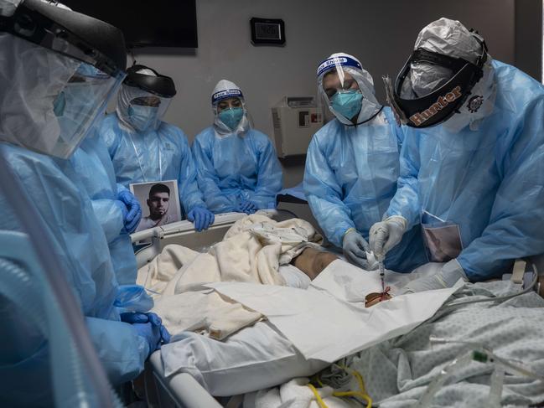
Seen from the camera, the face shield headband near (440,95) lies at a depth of 1864 millimeters.
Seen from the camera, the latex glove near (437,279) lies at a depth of 2001 millimeters.
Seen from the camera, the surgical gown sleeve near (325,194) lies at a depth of 2643 millimeters.
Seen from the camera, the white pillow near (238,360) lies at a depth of 1634 millimeters.
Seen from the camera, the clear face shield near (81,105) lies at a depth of 1517 millimeters.
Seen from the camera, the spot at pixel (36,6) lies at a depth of 1299 millimeters.
